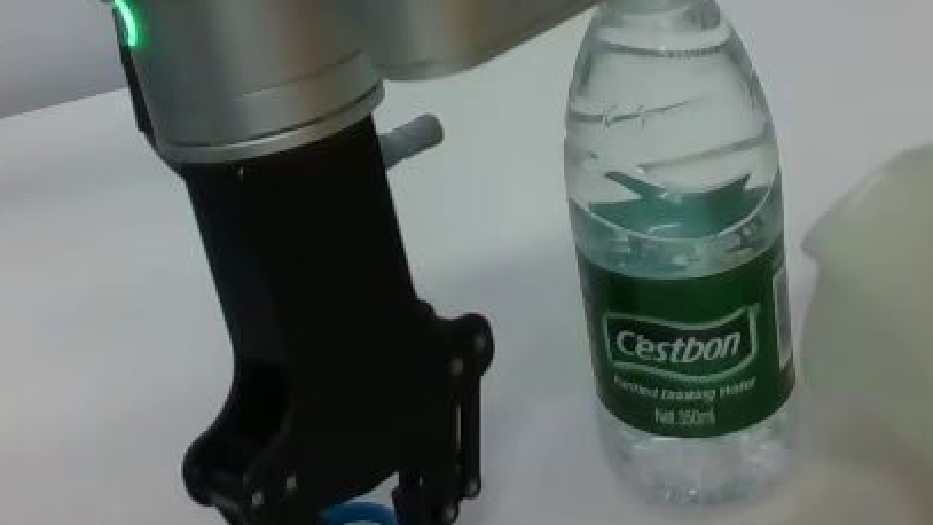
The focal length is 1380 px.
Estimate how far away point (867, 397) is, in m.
0.377
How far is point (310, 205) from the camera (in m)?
0.309
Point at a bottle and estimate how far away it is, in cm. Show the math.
Pixel: (672, 182)
Edges: (575, 245), (780, 222)
Apparent size = √((780 - 575)² + (245 - 222)²) = 206 px
True size ≈ 5.6 cm
Depth = focal length × true size / apparent size = 1380 × 5.6 / 206 = 37.5 cm
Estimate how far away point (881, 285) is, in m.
0.431
